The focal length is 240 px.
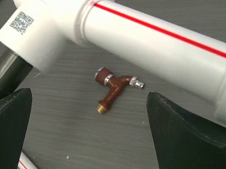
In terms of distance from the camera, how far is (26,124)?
0.459 ft

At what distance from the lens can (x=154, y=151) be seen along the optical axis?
459 mm

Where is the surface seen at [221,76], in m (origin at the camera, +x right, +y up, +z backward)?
(0.076, 0.006, -0.173)

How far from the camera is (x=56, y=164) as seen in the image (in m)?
0.494

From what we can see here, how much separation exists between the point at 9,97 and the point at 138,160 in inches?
14.90

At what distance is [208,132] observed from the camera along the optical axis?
3.36 inches

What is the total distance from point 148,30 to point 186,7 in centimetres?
44.9

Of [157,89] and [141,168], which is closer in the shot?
[141,168]

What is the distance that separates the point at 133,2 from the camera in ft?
2.110

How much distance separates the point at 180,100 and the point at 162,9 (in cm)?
25.2

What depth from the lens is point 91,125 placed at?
1.685ft

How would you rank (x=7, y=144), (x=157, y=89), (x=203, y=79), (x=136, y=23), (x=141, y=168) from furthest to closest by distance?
(x=157, y=89) > (x=141, y=168) > (x=136, y=23) > (x=203, y=79) > (x=7, y=144)

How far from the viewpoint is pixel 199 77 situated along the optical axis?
0.589 feet

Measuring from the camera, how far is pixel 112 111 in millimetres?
517

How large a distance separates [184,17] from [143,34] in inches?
16.82

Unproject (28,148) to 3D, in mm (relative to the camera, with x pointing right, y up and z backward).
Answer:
(-191, -146, -526)

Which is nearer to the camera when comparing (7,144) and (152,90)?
(7,144)
